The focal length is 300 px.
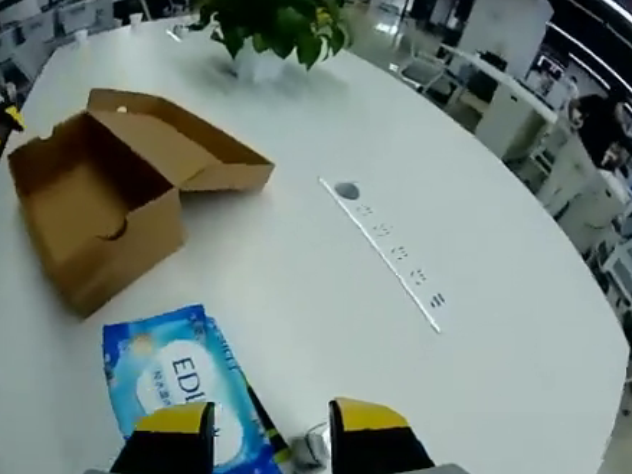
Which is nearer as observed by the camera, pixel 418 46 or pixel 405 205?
pixel 405 205

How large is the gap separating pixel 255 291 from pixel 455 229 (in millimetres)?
346

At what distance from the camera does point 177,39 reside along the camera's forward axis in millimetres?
920

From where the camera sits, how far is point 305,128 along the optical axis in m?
0.566

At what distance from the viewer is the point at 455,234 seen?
46.7cm

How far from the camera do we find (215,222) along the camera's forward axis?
373mm

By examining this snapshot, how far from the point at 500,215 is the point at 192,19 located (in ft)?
5.394

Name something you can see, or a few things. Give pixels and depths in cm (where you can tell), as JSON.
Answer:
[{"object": "box", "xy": [97, 211], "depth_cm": 33.8}, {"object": "wipes pack", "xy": [174, 391], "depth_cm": 20.0}, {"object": "small clear bottle", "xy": [314, 443]}, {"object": "power strip", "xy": [392, 254], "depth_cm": 40.4}]

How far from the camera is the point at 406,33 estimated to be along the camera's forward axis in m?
4.073

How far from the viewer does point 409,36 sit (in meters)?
4.077

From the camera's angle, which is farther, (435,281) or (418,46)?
(418,46)

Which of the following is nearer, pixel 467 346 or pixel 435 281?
pixel 467 346

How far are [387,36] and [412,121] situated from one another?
4.709m

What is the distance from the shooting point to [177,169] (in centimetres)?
31.5

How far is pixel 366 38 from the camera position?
13.849 feet

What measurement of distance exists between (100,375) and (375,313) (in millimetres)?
307

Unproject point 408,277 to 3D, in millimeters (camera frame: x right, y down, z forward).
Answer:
(122, 50, 385)

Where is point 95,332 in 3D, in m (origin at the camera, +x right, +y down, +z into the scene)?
(-0.229, 0.096, 0.245)
